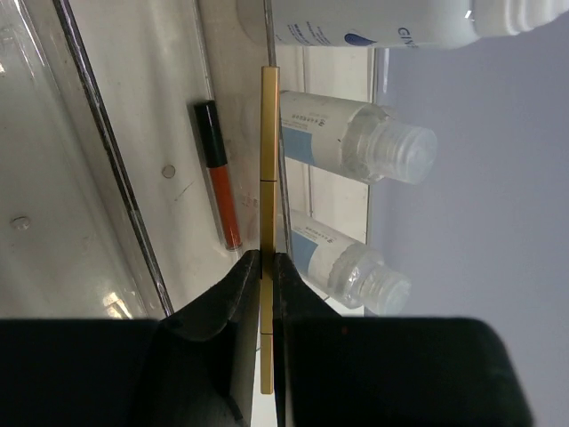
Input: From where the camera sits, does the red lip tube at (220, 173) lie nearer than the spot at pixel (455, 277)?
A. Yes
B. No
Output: A. Yes
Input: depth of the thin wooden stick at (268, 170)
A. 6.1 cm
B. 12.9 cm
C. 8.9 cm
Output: B. 12.9 cm
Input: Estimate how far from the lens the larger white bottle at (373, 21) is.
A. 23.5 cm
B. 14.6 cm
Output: B. 14.6 cm
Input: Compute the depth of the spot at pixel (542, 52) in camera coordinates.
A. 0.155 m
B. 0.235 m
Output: B. 0.235 m
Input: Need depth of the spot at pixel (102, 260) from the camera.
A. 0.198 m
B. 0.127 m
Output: A. 0.198 m
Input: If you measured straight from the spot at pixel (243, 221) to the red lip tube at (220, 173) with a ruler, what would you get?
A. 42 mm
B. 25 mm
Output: A. 42 mm
